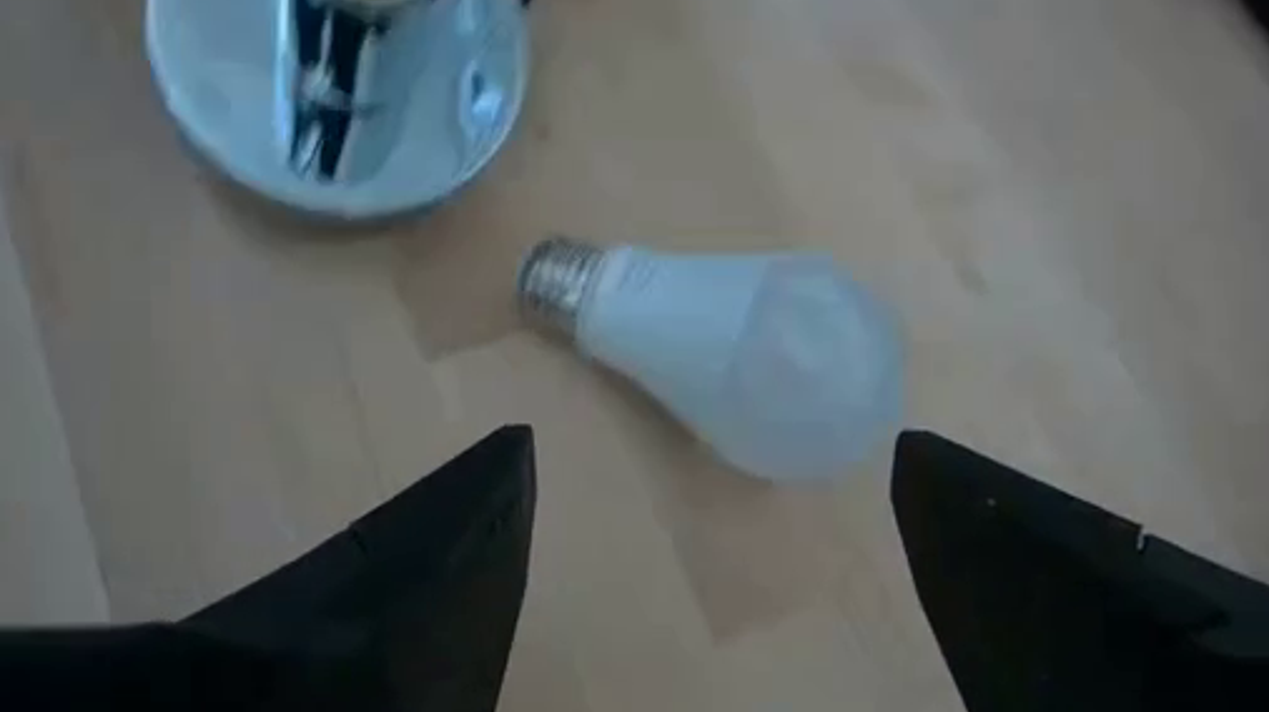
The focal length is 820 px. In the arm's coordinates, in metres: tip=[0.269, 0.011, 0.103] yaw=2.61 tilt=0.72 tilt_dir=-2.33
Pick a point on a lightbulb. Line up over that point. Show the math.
Lightbulb: pixel (721, 357)
Where the gripper would land: (591, 527)
Offset right in the picture ≈ 0.025 m
Offset up in the picture ≈ 0.038 m
Picture right, in the arm's axes = (cos(yaw), sin(yaw)) = (cos(2.61), sin(2.61)) = (-0.862, 0.507)
Picture up, in the arm's axes = (-sin(yaw), cos(yaw)) = (-0.507, -0.862)
Move = offset right × picture right + offset up × picture up = 0.025 × (-0.862, 0.507) + 0.038 × (-0.507, -0.862) = (-0.041, -0.020) m
Target = tip + move = (0.269, 0.011) + (-0.041, -0.020) = (0.228, -0.009) m
Length of the move = √((-0.041)² + (-0.020)²) = 0.046 m
Lined up before the move (within 0.02 m)? 0.046 ≥ 0.02, so no
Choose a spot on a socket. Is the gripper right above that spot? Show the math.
Socket: pixel (344, 36)
Where the gripper would land: (591, 527)
Offset right in the picture ≈ -0.073 m
Offset up in the picture ≈ 0.120 m
Picture right, in the arm's axes = (cos(yaw), sin(yaw)) = (cos(2.61), sin(2.61)) = (-0.862, 0.507)
Picture up, in the arm's axes = (-sin(yaw), cos(yaw)) = (-0.507, -0.862)
Move = offset right × picture right + offset up × picture up = -0.073 × (-0.862, 0.507) + 0.120 × (-0.507, -0.862) = (0.002, -0.140) m
Target = tip + move = (0.269, 0.011) + (0.002, -0.140) = (0.271, -0.129) m
Length of the move = √(0.002² + (-0.140)²) = 0.140 m
Lined up (within 0.02 m)? 0.140 ≥ 0.02, so no
